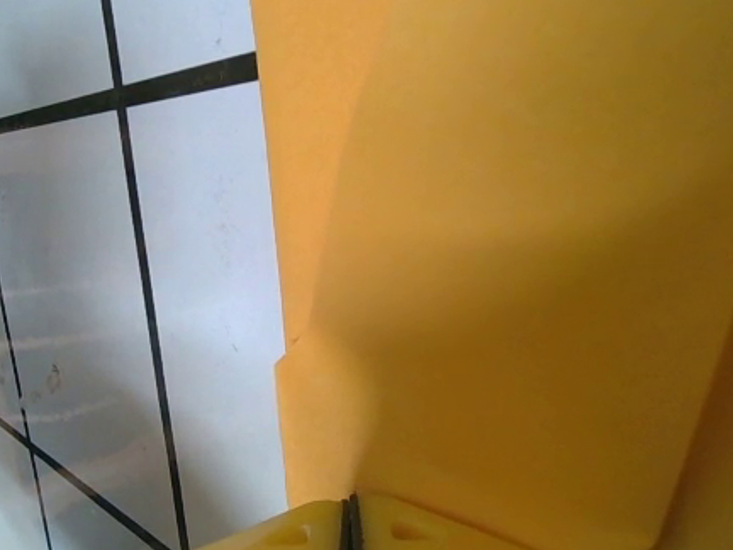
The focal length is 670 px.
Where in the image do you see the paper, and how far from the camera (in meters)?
(560, 211), 0.063 meters

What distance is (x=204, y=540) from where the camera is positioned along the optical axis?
136mm

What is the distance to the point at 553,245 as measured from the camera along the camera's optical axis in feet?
0.210

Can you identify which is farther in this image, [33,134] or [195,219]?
[33,134]

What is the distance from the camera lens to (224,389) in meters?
0.118

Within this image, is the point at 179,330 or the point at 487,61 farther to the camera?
the point at 179,330

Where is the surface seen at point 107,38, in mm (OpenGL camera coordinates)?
(-48, 44, -123)

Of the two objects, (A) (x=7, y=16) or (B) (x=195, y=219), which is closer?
(B) (x=195, y=219)

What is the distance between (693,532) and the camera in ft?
0.208

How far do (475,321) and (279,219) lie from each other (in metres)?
0.036

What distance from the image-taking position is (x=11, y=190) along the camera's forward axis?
17.8cm

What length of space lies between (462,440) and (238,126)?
0.184ft

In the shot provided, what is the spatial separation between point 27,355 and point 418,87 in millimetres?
169

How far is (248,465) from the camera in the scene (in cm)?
11.8

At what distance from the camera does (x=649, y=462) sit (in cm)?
6.4

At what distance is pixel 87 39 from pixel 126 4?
0.018 metres

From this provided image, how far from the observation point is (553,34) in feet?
0.204

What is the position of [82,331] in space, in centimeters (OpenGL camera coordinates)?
(-7.0, -1.4, -16.1)
